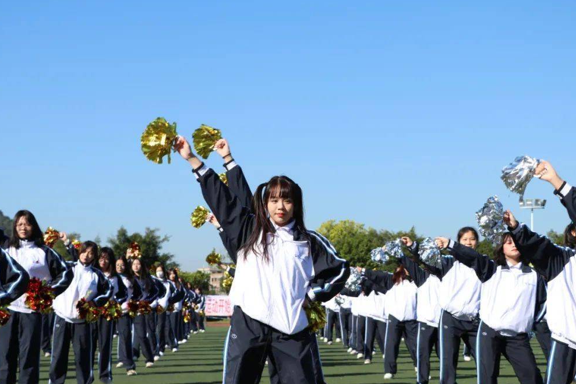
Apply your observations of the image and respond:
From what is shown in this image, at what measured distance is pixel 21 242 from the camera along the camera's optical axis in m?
9.99

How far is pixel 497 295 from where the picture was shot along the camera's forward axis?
9326mm

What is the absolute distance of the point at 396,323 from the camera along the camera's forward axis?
15730 millimetres

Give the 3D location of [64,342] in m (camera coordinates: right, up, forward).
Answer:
(-2.88, -1.94, 11.59)

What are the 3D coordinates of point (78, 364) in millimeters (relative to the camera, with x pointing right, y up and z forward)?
(-2801, -2303, 12037)

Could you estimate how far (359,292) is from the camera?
76.0 feet

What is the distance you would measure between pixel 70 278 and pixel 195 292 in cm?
2933

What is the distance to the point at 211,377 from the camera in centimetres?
1562

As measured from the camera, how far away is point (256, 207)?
602 cm

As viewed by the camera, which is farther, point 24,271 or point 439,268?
point 439,268

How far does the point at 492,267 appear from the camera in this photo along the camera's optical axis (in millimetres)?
9359

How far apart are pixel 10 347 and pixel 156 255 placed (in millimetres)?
67855

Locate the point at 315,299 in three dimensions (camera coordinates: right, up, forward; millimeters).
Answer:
(191, -752, 6310)

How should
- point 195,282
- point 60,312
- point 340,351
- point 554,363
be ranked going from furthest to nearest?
1. point 195,282
2. point 340,351
3. point 60,312
4. point 554,363

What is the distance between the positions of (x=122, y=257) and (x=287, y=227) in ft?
35.3

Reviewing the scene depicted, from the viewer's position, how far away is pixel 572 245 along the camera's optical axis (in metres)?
7.57

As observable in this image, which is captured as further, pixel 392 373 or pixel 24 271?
pixel 392 373

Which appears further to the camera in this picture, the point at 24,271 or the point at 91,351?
the point at 91,351

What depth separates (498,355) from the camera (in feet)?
30.9

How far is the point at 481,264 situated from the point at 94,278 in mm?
5734

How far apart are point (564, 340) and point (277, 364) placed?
2.62 m

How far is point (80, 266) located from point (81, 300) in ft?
2.50

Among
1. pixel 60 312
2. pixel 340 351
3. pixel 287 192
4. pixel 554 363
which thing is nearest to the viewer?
pixel 287 192
